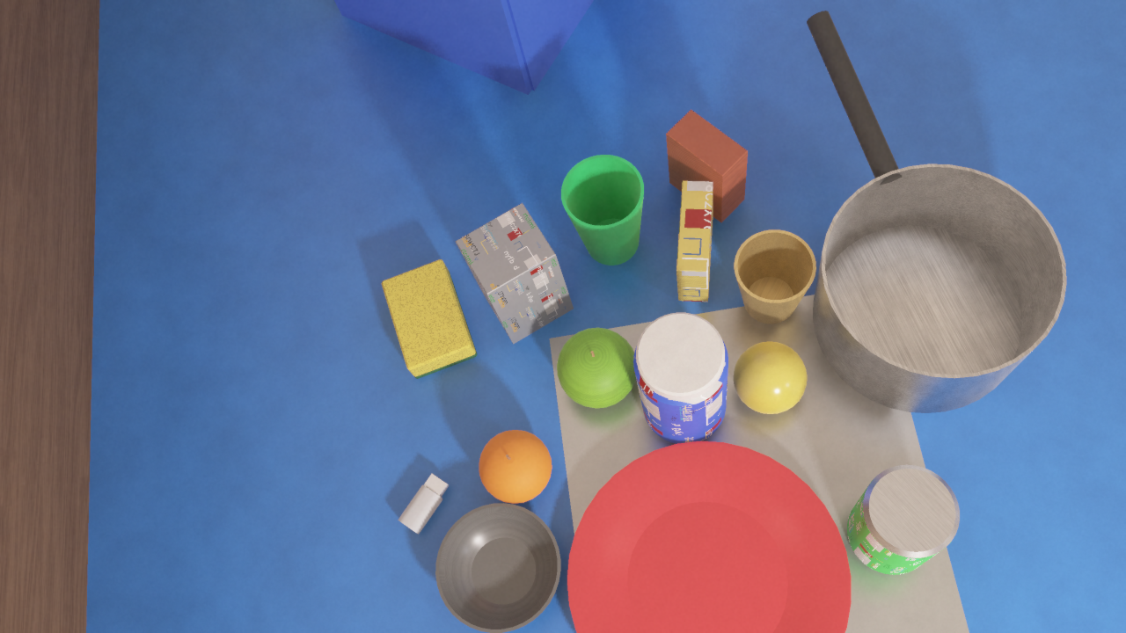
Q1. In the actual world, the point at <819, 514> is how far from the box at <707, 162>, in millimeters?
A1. 337

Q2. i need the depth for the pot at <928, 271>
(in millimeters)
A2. 984

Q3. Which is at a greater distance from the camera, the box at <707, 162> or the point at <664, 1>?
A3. point at <664, 1>

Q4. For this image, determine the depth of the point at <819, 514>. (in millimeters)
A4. 898

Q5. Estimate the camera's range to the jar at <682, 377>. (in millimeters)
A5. 821

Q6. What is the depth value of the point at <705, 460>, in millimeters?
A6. 932

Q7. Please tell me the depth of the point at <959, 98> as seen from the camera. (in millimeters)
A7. 1052

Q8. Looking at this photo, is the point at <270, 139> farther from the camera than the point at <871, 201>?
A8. Yes

